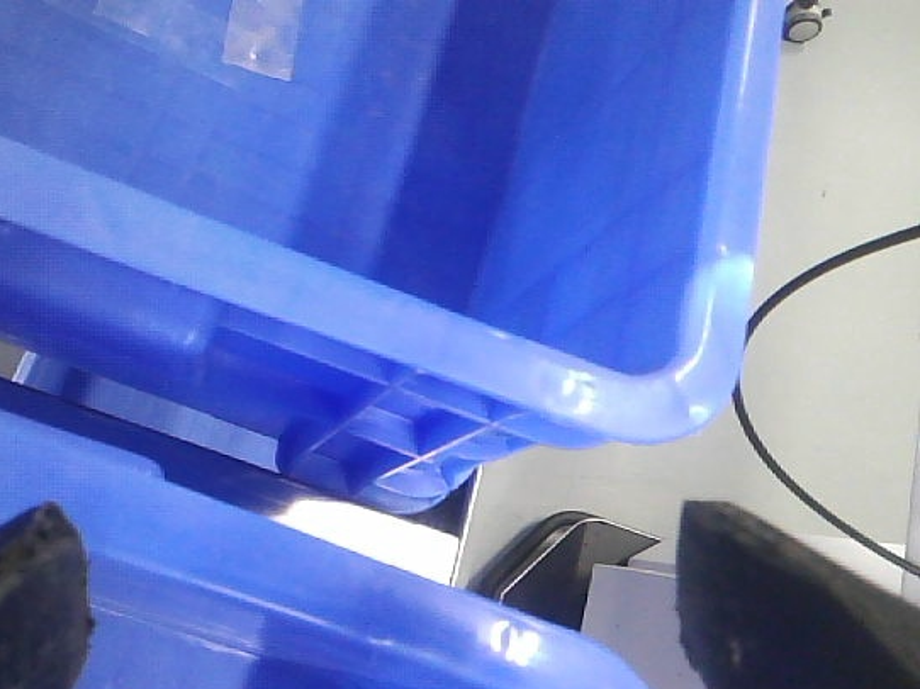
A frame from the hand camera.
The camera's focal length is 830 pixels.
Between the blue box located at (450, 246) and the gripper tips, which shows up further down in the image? The gripper tips are further down in the image.
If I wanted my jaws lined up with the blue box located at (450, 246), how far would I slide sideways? Estimate: 35 mm right.
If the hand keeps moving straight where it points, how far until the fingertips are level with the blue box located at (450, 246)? Close to 260 mm.
